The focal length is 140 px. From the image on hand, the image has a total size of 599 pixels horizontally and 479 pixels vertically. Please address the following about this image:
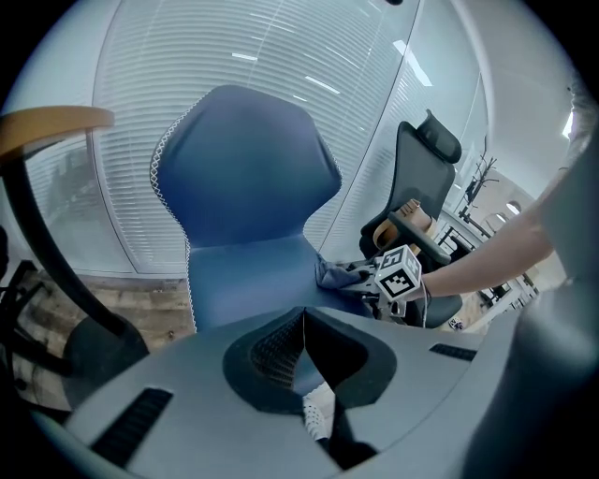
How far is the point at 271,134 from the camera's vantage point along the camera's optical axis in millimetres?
271

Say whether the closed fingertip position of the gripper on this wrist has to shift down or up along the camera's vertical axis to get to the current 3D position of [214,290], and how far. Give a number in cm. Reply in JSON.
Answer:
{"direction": "down", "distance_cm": 5.7}

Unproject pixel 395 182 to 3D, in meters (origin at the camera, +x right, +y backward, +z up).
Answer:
(0.397, -0.501, 0.238)

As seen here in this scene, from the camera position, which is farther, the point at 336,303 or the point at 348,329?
the point at 336,303

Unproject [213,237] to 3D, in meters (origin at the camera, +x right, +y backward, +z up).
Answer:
(-0.219, -0.324, 0.006)

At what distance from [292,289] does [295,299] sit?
28 millimetres

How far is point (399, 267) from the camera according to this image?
8.74 inches

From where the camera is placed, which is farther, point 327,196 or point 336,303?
point 327,196

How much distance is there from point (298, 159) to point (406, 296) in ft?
1.35

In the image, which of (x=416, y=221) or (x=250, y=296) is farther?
(x=416, y=221)

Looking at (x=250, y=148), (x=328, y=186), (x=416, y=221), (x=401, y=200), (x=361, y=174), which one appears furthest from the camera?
(x=361, y=174)

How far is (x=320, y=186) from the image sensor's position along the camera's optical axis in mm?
388

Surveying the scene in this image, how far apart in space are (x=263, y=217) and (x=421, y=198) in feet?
2.37

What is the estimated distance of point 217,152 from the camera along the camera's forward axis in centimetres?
22.2

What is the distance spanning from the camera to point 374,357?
46mm

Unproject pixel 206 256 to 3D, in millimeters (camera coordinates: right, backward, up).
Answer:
(-240, -320, -44)

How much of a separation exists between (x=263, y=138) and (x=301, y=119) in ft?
0.43

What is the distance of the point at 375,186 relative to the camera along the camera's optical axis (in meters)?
0.69

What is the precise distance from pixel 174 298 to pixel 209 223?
54.8 centimetres

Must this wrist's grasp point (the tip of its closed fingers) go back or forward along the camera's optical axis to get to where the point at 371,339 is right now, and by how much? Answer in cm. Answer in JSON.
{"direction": "back", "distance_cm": 5.2}

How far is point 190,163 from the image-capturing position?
196 millimetres

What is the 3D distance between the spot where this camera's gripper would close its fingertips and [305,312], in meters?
0.01

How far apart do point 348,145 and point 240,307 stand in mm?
658

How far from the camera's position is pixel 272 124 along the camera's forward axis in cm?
26.5

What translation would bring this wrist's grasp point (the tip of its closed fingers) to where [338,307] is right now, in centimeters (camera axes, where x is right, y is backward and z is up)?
(8.7, -21.7, -11.7)

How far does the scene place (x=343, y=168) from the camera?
0.56m

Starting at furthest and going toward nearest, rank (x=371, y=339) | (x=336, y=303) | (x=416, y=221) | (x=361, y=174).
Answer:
(x=361, y=174) → (x=416, y=221) → (x=336, y=303) → (x=371, y=339)
